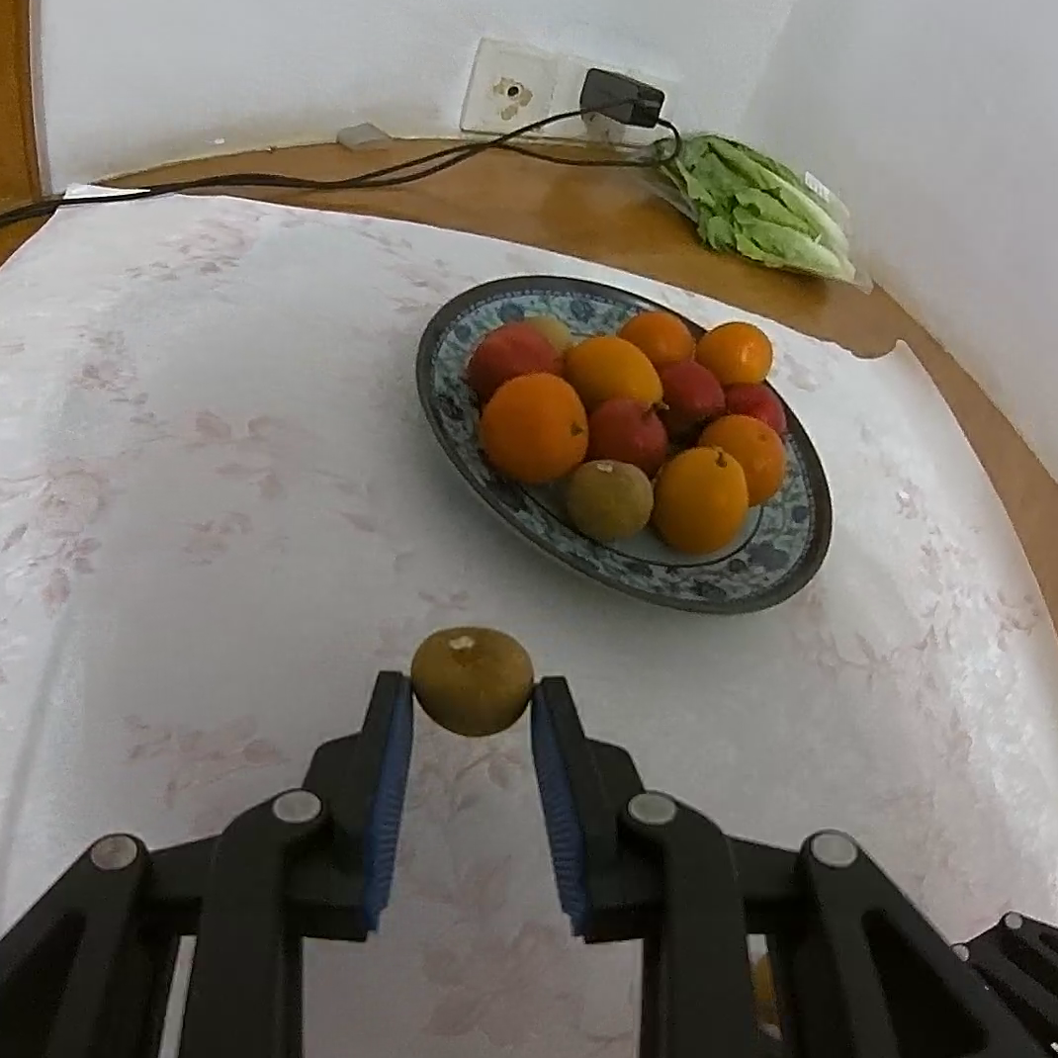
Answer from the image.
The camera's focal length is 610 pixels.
To grasp the brown-green fruit seen at (471, 679), the gripper must open about 2.4 cm.
Measured in 3D, the distance from the brown-green fruit seen at (471, 679) to the patterned plate seen at (784, 541) is 15.5 cm.
The photo places the patterned plate seen at (784, 541) at a depth of 20.9 cm.
Between the wall socket seen at (520, 85) and the brown-green fruit seen at (471, 679), the one that comes first in depth is the brown-green fruit.
